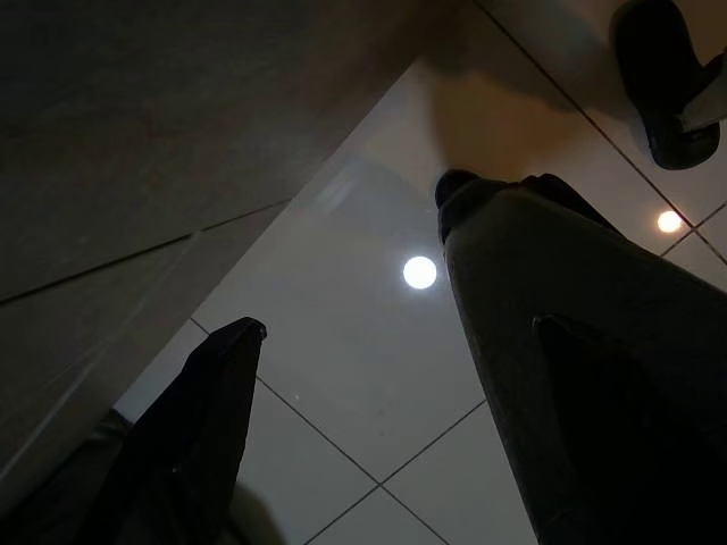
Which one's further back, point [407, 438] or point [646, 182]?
Comparing point [407, 438] with point [646, 182], the object at greater depth is point [407, 438].

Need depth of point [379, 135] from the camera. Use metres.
In camera coordinates, point [379, 135] has a depth of 0.580 meters.

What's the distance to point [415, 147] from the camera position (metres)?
In this image, the depth of point [415, 147] is roughly 0.579 meters.

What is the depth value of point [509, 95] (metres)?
The distance from the camera to point [509, 95] is 0.551 meters.

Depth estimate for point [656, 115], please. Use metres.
Point [656, 115] is at a depth of 0.533 meters.

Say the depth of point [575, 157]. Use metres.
The camera is separated from point [575, 157] by 0.569 meters.

